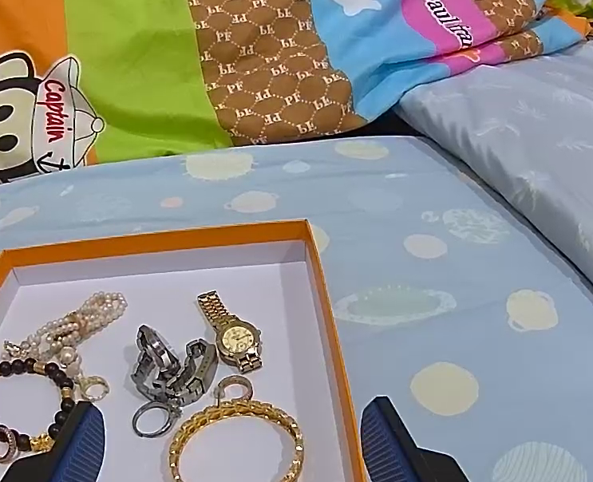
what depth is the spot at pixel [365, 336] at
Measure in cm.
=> 26.7 centimeters
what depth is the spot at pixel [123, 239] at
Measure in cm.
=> 30.5 centimeters
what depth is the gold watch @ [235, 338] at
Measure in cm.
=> 25.4 centimeters
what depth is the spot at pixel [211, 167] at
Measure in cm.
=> 44.6 centimeters
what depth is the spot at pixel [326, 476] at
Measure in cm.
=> 19.6 centimeters
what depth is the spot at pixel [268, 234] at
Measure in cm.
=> 31.3 centimeters
